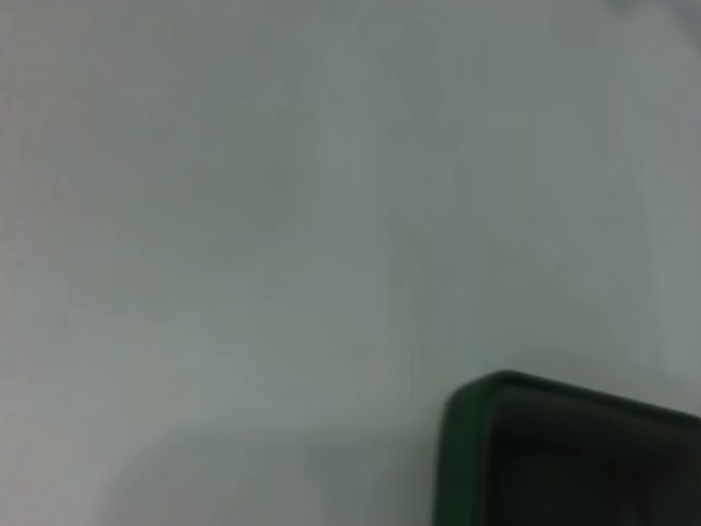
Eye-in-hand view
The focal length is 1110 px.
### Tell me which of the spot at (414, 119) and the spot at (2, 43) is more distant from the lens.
The spot at (414, 119).

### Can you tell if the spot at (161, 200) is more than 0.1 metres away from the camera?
Yes.

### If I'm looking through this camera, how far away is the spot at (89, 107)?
About 0.220 metres.

